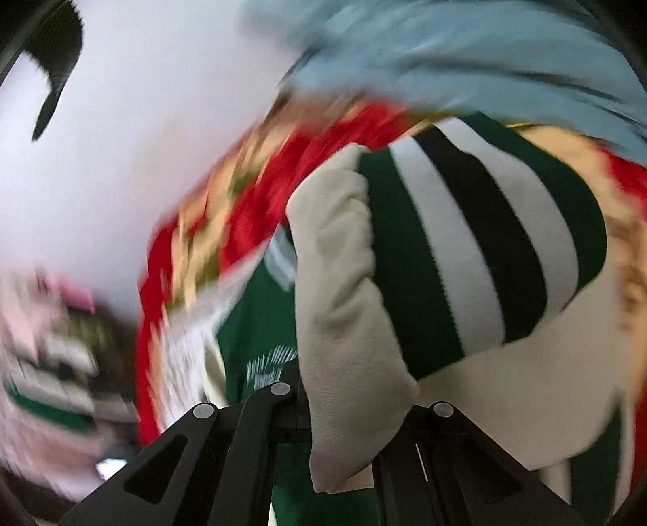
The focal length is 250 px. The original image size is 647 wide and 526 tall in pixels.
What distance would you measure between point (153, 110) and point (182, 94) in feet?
0.458

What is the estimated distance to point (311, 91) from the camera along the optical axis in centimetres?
52.3

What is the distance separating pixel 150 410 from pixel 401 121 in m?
1.046

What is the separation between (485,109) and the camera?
0.868ft

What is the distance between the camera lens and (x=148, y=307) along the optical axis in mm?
781

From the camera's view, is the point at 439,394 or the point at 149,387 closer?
the point at 439,394

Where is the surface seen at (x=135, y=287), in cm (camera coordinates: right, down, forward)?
(-128.4, 7.3, 129.9)

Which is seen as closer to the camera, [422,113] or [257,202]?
[422,113]

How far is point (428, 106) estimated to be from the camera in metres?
0.338

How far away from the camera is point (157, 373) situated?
628 mm

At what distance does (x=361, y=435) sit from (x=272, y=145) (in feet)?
2.449

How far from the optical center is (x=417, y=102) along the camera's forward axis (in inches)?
13.74

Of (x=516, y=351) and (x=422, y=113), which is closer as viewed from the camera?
(x=516, y=351)

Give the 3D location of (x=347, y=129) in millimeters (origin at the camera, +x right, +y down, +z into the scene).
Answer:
(48, -324, 474)

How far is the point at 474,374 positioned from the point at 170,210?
130.5 centimetres

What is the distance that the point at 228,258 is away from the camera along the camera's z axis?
572mm

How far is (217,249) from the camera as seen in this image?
626mm
